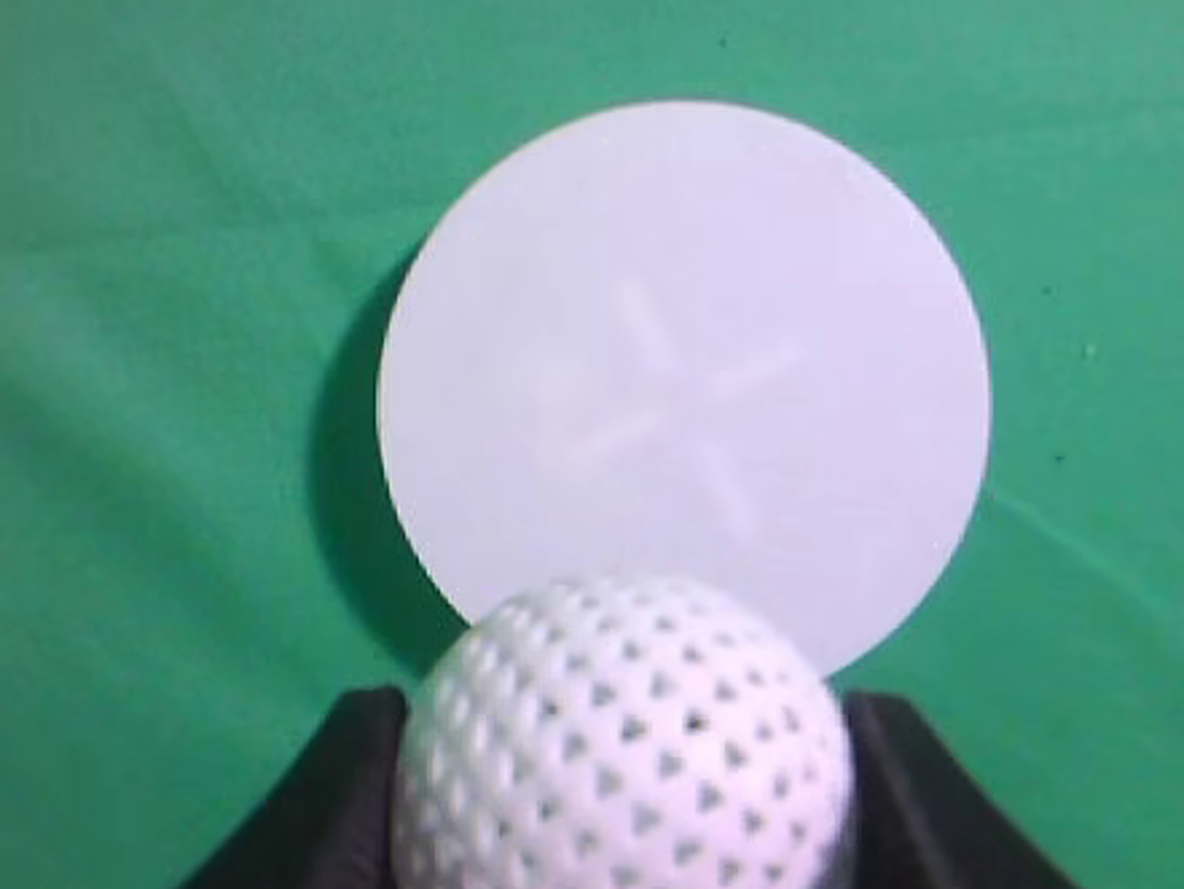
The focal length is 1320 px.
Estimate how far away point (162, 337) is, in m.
0.286
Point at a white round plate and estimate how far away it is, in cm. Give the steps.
Pixel: (683, 350)
Edge pixels: (388, 330), (988, 420)
Span in the image = √((988 - 388)² + (420 - 330)²) = 607 px
Real span ≈ 11.9 cm
Depth = focal length · real span / span in the image = 1320 · 11.9 / 607 = 25.9 cm
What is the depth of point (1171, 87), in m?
0.256
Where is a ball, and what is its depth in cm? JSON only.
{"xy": [624, 774], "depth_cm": 9.2}
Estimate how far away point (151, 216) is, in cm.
28.8
